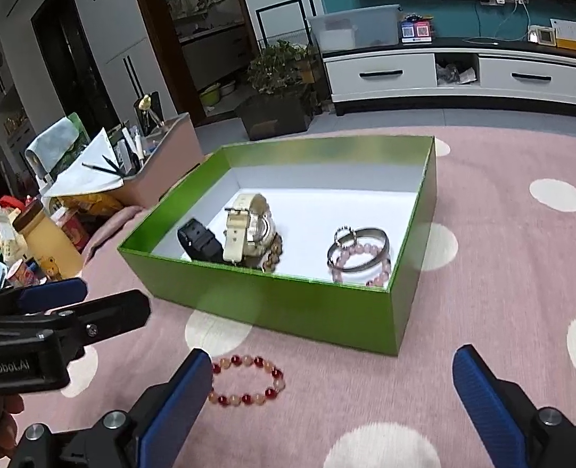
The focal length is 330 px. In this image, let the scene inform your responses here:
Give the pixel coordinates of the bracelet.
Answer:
[246, 382]

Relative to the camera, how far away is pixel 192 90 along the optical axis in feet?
8.82

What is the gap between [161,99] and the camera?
2.57 metres

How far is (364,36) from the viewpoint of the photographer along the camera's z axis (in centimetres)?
151.2

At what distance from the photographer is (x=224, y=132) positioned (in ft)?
7.51

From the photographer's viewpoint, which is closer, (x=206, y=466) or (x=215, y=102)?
(x=206, y=466)

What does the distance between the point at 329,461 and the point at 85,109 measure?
14.035 ft

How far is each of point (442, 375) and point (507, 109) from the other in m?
1.86

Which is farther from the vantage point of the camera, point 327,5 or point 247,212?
point 327,5

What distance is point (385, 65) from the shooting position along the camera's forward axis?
5.052 feet

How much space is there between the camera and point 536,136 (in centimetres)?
37.8

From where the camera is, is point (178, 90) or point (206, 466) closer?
point (206, 466)

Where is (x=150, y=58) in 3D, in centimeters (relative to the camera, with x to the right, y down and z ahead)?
(-120.7, -148.7, 231.8)

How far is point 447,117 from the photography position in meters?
1.52

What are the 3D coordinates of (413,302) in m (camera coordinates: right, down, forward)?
(0.099, 0.054, 0.242)

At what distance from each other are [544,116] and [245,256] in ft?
6.18

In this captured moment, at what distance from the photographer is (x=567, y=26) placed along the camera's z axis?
109.2cm

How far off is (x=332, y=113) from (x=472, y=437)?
1989 millimetres
